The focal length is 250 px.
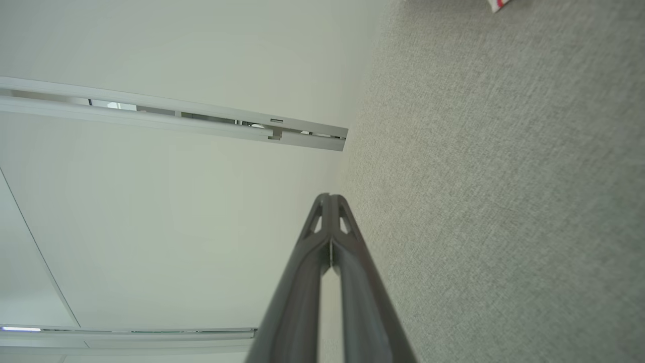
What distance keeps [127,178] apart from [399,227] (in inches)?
28.60

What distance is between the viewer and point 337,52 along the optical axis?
61.9 centimetres

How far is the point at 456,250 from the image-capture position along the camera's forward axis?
16.1 centimetres

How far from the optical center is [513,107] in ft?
0.434

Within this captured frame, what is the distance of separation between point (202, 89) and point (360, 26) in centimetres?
41.5

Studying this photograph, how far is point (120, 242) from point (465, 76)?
94.1 cm

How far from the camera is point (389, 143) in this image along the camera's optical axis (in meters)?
0.253

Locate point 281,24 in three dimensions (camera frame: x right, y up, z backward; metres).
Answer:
(-0.095, 0.360, -0.565)

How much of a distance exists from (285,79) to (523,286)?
2.041 ft

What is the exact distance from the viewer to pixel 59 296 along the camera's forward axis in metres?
0.803

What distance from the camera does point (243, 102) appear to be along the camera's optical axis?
633mm

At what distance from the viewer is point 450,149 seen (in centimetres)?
17.3

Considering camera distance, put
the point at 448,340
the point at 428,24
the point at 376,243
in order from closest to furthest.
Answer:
the point at 448,340, the point at 428,24, the point at 376,243

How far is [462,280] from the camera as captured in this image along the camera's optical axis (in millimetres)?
156

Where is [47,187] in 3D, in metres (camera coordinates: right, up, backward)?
(-0.719, -0.014, -0.617)

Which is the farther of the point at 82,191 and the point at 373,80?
the point at 82,191

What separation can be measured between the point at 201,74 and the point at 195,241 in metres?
0.502

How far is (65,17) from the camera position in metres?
0.480

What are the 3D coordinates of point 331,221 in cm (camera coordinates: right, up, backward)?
(0.3, -1.4, -8.8)

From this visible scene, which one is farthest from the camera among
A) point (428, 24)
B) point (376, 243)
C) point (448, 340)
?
point (376, 243)

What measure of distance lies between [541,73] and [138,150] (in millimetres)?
766

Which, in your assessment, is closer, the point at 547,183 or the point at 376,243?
the point at 547,183
